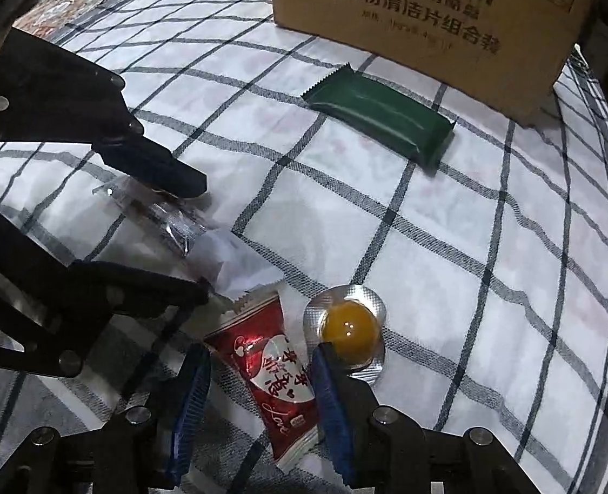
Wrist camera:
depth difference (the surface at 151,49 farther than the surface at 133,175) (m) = 0.105
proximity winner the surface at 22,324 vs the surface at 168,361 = surface at 22,324
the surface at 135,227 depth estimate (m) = 0.156
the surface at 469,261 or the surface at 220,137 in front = surface at 469,261
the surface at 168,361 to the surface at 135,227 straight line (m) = 0.072
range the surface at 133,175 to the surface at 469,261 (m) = 0.168
